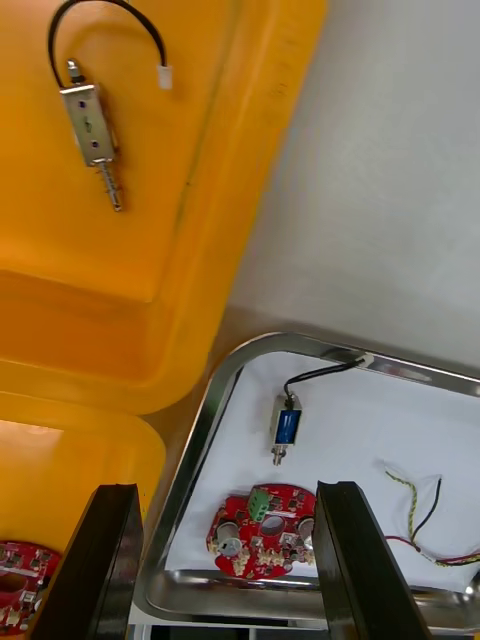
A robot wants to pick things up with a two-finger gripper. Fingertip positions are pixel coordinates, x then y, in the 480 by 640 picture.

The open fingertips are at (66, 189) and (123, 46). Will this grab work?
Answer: Yes

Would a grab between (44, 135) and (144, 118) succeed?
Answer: Yes

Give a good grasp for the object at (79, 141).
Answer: [[57, 149], [141, 133]]

